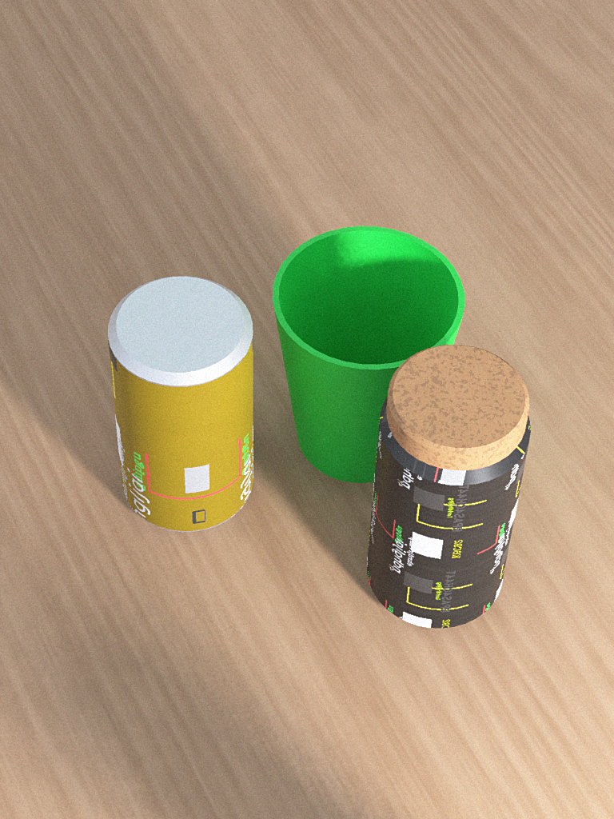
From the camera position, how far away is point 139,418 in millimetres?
841

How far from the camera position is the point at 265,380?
969 mm

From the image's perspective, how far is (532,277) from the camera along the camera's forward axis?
1.02 meters

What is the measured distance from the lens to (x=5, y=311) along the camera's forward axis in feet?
3.26

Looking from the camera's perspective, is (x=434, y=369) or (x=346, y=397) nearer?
(x=434, y=369)

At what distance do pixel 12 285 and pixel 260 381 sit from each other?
5.98 inches

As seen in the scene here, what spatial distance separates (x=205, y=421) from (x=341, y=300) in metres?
0.12

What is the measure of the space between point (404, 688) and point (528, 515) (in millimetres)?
119

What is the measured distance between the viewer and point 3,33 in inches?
44.77

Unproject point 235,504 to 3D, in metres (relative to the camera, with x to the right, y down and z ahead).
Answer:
(-0.035, 0.047, 0.902)

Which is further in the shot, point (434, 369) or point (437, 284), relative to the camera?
point (437, 284)

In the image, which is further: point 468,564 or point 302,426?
point 302,426

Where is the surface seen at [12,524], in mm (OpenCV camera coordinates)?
(-146, 57, 908)

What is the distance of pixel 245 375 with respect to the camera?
2.744ft

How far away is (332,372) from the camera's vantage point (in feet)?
2.77

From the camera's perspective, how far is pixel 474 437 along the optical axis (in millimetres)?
770

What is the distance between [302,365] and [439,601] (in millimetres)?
127
